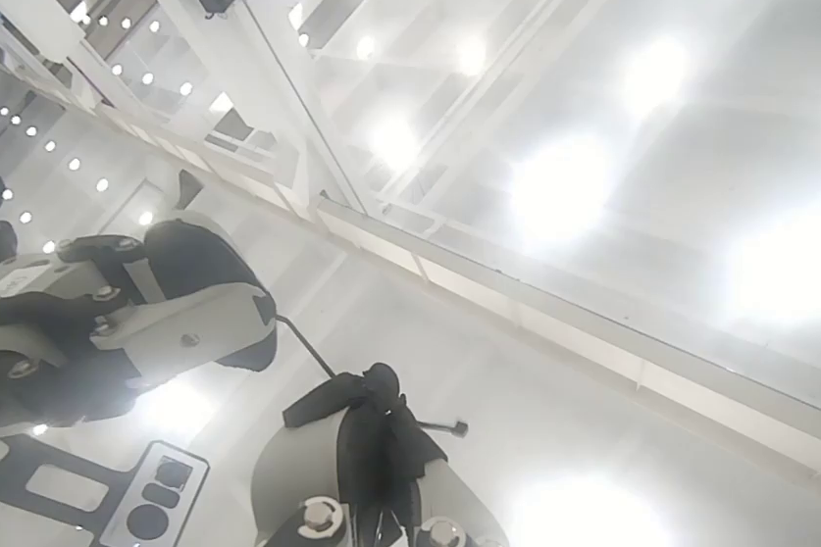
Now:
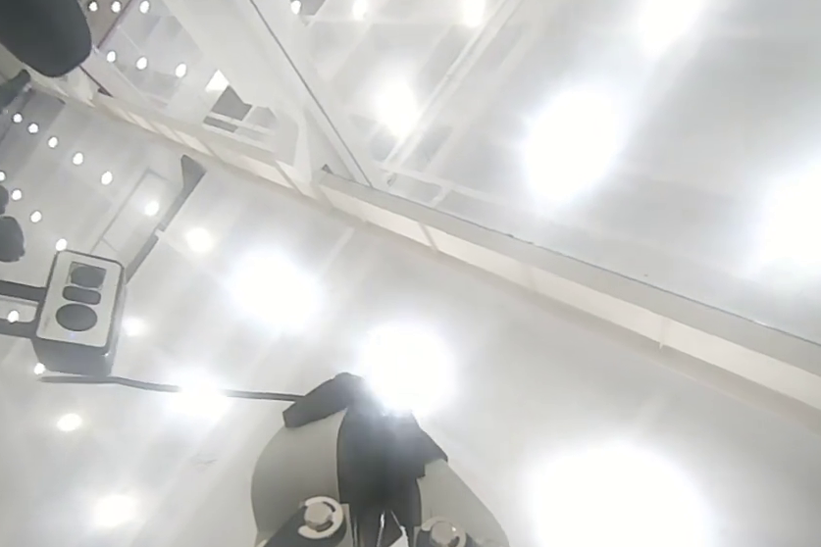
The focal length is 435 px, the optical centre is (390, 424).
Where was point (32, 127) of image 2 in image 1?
[30, 130]
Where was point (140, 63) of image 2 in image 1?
[146, 78]
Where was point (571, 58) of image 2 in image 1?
[562, 111]
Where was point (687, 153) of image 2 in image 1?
[667, 207]
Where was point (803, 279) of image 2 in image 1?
[772, 333]
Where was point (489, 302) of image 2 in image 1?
[477, 333]
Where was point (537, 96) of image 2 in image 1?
[529, 143]
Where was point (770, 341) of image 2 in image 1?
[741, 390]
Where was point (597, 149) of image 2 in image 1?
[584, 197]
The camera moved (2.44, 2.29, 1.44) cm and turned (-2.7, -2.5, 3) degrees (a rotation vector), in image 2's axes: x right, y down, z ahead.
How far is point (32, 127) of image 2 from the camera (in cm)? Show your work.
In image 1: (30, 130)
Lens distortion: small
With the camera's turn undone = (30, 130) rotated by (2.7, 2.5, -3) degrees = (35, 129)
Shift in x = 35 − 32 = 3 px, too small to triangulate
Estimated depth ≈ 596.8 cm
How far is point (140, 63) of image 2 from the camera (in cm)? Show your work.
In image 1: (146, 78)
Lens distortion: small
With the camera's turn undone = (146, 78) rotated by (2.7, 2.5, -3) degrees = (143, 66)
Shift in x = 143 − 140 = 3 px, too small to triangulate
Estimated depth ≈ 528.8 cm
